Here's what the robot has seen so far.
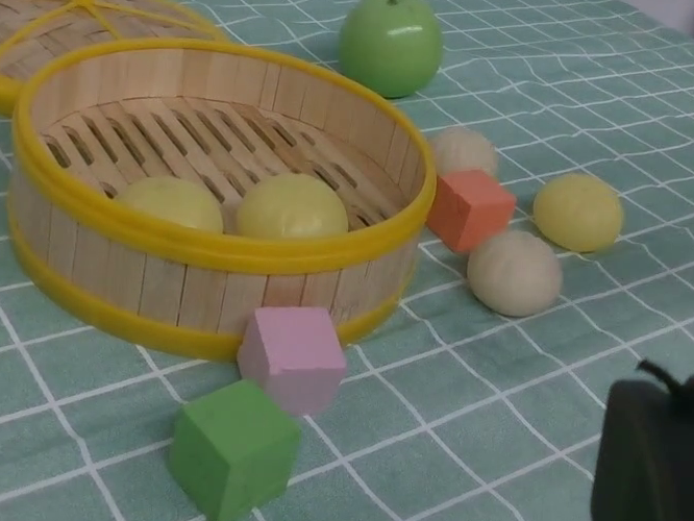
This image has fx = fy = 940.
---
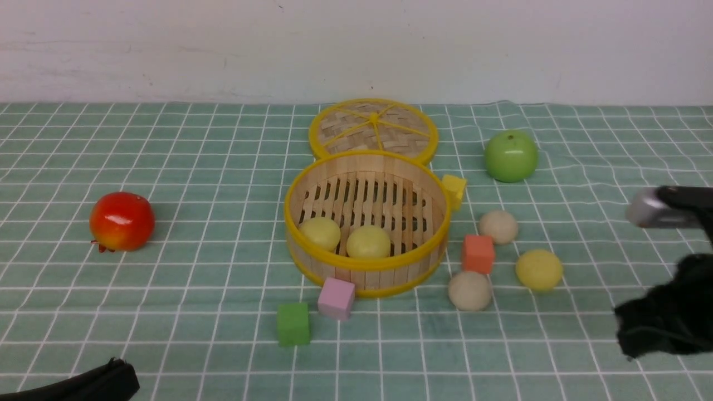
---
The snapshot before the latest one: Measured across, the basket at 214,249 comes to 0.191 metres.
